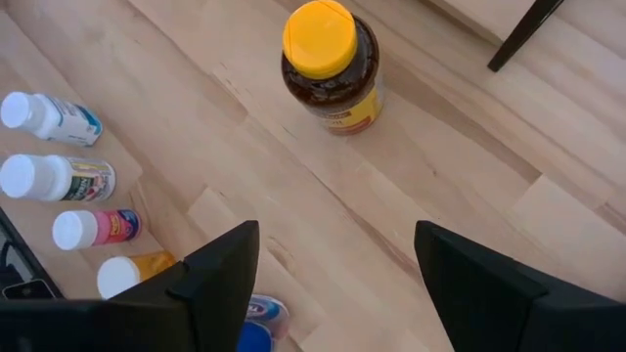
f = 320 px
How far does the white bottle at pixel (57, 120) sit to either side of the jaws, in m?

Left 0.294 m

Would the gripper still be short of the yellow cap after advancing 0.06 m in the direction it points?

Yes

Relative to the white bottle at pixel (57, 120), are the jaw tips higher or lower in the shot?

Lower

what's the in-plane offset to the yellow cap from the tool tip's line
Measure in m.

Left 0.005 m, up 0.074 m

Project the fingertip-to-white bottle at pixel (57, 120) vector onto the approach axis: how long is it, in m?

About 0.253 m

